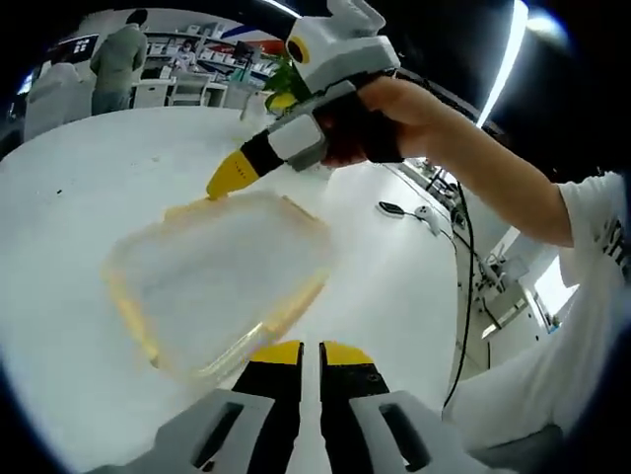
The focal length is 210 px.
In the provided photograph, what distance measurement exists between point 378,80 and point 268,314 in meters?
0.218

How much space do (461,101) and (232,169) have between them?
620.7 cm

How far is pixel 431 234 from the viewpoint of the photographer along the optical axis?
0.634 meters

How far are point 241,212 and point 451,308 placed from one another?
43.4 cm

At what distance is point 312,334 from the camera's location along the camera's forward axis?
200 millimetres

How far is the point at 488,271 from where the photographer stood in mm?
1774

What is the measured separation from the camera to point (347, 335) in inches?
8.50

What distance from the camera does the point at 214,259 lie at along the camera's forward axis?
0.697 ft

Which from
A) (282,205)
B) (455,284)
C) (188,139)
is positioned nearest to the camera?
(282,205)

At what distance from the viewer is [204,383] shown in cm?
12.1

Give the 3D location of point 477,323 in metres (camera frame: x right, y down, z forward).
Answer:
(1.854, 0.872, 1.658)

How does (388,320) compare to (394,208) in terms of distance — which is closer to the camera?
(388,320)

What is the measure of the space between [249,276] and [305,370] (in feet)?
0.376

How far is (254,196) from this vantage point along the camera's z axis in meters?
0.337

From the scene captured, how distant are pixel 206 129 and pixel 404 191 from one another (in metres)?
0.917

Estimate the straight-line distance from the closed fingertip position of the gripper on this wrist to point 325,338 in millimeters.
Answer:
93

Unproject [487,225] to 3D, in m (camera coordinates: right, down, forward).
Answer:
(3.275, -0.363, 2.850)

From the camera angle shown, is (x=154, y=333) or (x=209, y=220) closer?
(x=154, y=333)

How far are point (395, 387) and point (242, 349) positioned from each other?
173 mm

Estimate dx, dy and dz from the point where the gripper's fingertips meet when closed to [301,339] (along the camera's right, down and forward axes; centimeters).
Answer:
(-0.8, 4.2, 6.7)

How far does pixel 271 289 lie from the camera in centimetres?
21.9

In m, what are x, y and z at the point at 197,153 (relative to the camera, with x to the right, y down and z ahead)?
(-0.241, -0.193, 0.364)

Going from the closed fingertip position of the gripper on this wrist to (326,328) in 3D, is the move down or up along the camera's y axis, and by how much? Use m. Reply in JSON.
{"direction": "down", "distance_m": 0.039}

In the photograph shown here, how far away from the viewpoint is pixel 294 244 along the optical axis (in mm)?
290

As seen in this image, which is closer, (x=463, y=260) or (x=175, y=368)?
(x=175, y=368)

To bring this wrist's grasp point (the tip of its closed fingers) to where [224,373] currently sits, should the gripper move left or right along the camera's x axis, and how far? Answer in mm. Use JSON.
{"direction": "left", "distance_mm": 68}

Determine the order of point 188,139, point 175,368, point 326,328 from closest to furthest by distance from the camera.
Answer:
point 175,368
point 326,328
point 188,139
